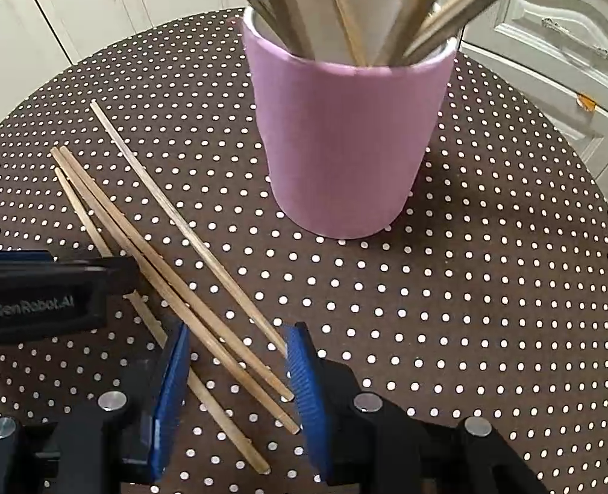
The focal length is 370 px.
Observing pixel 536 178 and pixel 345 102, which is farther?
pixel 536 178

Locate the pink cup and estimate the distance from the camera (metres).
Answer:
(344, 137), 0.124 metres

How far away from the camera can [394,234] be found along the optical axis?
0.630 feet

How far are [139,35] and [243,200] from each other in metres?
0.231

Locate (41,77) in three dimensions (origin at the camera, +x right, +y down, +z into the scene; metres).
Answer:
(-0.836, -0.569, 0.896)

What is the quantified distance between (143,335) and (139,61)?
0.775ft

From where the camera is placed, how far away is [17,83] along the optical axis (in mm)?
817

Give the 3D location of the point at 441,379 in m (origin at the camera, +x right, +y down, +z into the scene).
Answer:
(0.067, 0.061, 0.158)

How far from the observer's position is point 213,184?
0.207 metres

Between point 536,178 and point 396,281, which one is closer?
point 396,281

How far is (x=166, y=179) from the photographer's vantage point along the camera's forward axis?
0.209 metres

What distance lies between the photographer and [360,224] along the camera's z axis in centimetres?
17.9

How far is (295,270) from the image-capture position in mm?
183

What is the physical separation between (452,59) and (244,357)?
148mm

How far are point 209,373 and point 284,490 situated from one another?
65mm

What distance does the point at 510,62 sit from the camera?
532 millimetres

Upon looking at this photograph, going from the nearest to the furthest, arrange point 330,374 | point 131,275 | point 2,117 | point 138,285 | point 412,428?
point 412,428 < point 330,374 < point 131,275 < point 138,285 < point 2,117

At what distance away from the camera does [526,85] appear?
552mm
